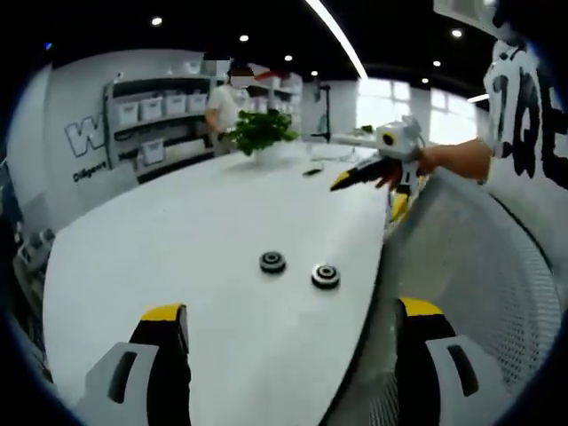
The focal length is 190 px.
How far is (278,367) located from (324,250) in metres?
0.229

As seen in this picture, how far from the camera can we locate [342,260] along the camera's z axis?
324 mm

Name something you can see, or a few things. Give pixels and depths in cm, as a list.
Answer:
- wheels [272, 262]: 30.1 cm
- person [225, 101]: 148.9 cm

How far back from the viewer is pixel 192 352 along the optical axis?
0.166 metres

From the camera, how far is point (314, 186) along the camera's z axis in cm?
66.5

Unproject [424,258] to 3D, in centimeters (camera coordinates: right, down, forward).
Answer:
(20.6, 6.2, 22.9)

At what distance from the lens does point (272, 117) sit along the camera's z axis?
853 millimetres

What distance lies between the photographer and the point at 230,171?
3.002ft

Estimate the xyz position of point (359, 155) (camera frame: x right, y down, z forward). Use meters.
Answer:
(0.528, -0.466, 1.283)

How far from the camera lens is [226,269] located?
1.007 feet

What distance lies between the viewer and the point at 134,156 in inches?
70.93

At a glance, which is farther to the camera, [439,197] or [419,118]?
[419,118]

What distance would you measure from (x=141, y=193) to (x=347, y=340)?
0.988m

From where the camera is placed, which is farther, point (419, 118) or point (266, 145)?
point (419, 118)

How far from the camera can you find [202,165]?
3.734ft

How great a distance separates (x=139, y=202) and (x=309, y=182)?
71.6 cm

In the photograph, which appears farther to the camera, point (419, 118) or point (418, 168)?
point (419, 118)

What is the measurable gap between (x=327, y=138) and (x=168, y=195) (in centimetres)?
198.7
